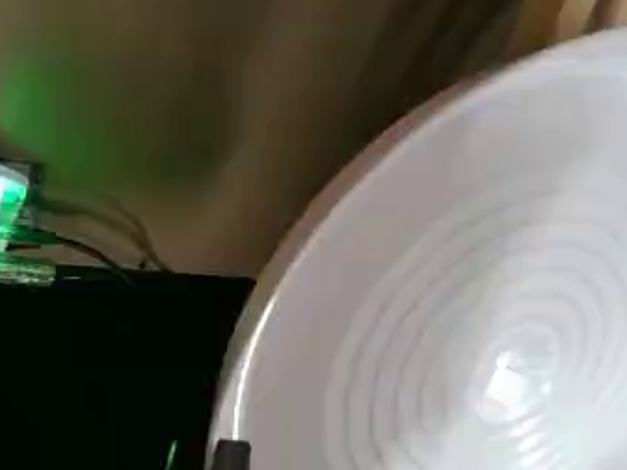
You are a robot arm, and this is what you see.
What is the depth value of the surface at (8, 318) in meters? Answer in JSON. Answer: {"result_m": 0.651}
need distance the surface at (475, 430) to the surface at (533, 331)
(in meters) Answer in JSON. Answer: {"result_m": 0.032}
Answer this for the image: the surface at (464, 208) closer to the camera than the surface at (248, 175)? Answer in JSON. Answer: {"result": true}
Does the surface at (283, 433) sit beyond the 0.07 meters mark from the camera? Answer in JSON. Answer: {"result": true}
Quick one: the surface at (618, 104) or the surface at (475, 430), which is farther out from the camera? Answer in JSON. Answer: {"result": "surface at (475, 430)"}
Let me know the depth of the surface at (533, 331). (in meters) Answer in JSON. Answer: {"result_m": 0.198}
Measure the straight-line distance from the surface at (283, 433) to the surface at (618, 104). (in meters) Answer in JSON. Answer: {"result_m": 0.106}
